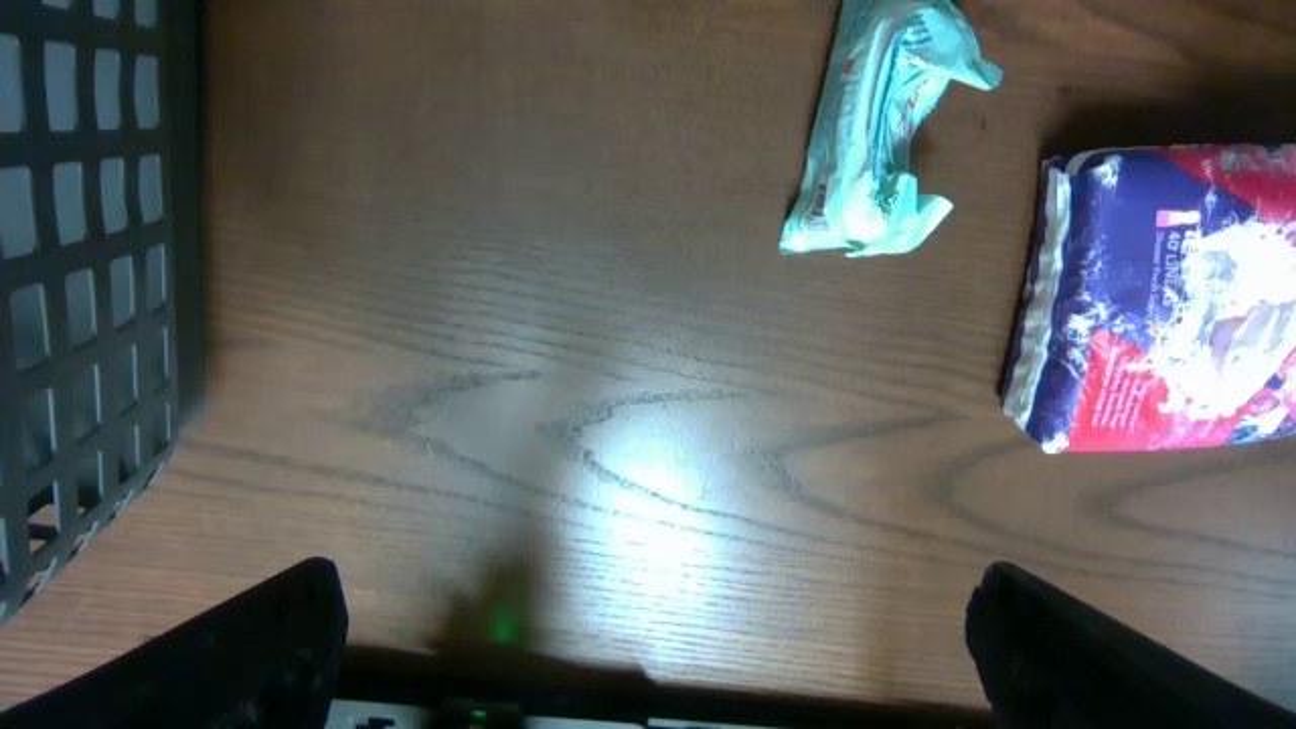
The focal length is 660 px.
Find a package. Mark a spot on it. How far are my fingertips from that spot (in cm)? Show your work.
Where the fingertips would meet: pixel (647, 598), depth ≈ 9.5 cm
Package: pixel (1149, 367), depth ≈ 28.6 cm
Ahead = object depth - fingertip depth = 28.6 - 9.5 = 19.1 cm
Right of the fingertips ≈ 21.8 cm
Down from the fingertips ≈ -3.3 cm
Total distance = sqrt(ahead^2 + right^2 + down^2) = sqrt(19.1^2 + 21.8^2 + (-3.3)^2) = 29.2 cm
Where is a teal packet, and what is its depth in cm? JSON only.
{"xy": [906, 49], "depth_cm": 24.6}
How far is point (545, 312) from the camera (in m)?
0.329
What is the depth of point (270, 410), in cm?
34.6
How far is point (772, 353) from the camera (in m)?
0.337
